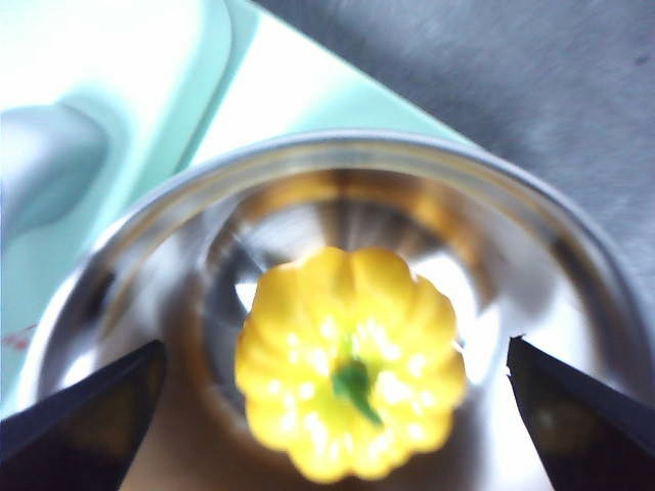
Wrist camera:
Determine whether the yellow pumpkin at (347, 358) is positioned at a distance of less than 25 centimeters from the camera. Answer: yes
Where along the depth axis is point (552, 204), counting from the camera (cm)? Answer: 9.9 centimeters
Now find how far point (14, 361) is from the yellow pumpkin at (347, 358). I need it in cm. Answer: 11.6 centimeters
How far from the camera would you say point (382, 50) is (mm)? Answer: 223 millimeters
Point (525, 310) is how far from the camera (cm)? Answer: 14.0 centimeters
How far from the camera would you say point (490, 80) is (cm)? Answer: 22.7 centimeters
